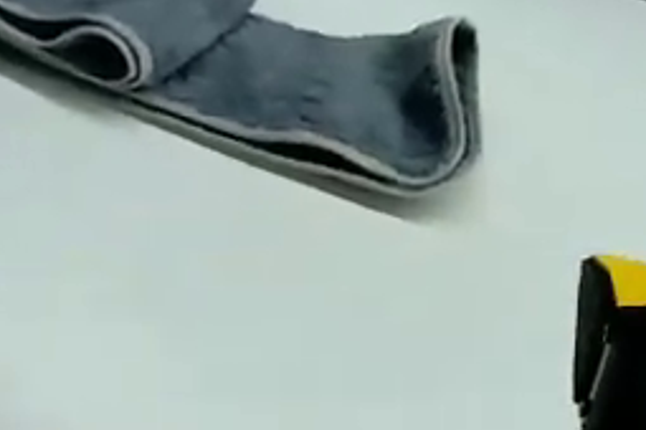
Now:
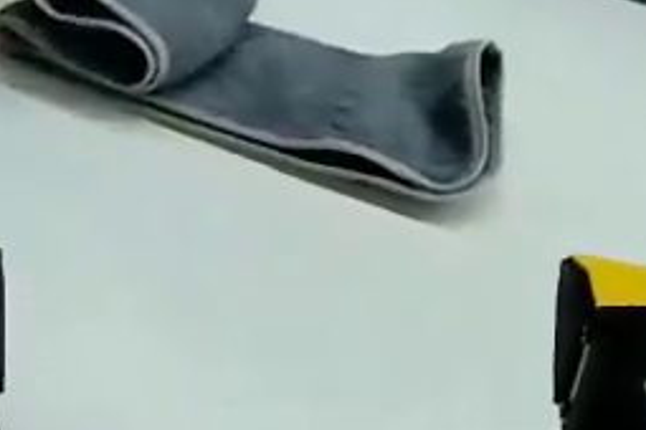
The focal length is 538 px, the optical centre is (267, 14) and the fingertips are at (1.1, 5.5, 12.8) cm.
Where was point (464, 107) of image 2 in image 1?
[438, 93]
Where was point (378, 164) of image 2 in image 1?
[348, 158]
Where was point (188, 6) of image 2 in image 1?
[169, 3]
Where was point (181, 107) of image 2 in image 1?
[149, 96]
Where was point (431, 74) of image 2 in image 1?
[402, 57]
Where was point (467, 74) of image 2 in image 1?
[438, 56]
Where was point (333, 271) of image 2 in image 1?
[305, 273]
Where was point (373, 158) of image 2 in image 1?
[343, 152]
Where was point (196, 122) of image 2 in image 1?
[164, 112]
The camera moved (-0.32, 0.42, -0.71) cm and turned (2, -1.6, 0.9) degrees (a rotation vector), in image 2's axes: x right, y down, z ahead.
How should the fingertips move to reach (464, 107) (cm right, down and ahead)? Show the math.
Match in image 1: (438, 93)
Lens distortion: too large to triangulate
Depth ≈ 31.2 cm
Right of the camera ≈ 12.2 cm
Down from the camera ≈ 5.7 cm
From the fingertips = (right, down, depth) - fingertips = (12.2, 5.7, 31.2) - (1.1, 5.5, 12.8) = (11.1, 0.2, 18.4) cm
Is that point where the fingertips would close? no
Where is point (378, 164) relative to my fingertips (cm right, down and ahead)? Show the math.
Match in image 1: (348, 158)
Lens distortion: too large to triangulate
Depth ≈ 28.1 cm
Right of the camera ≈ 6.1 cm
Down from the camera ≈ 8.2 cm
From the fingertips = (right, down, depth) - fingertips = (6.1, 8.2, 28.1) - (1.1, 5.5, 12.8) = (5.0, 2.7, 15.3) cm
Is that point where the fingertips would close? no
